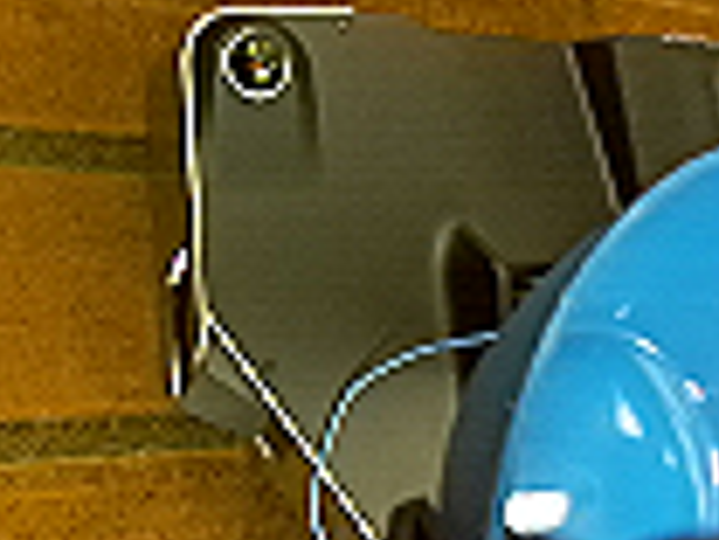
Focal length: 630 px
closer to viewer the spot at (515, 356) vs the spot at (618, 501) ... the spot at (515, 356)
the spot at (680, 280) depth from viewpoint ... 169 mm
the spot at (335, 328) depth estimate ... 449 mm
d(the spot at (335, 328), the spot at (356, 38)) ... 243 mm
